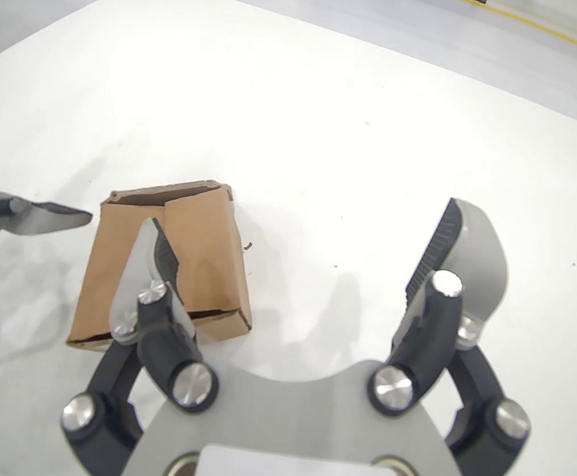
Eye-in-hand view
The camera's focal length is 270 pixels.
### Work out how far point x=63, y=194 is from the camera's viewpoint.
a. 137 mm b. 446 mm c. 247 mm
c

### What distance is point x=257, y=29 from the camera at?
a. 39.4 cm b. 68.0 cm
a

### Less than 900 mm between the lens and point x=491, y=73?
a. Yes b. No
b

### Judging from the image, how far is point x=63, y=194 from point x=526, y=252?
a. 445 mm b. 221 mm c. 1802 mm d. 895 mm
a

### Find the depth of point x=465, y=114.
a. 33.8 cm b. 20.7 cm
a

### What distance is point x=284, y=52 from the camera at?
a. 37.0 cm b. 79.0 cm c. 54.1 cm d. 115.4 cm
a

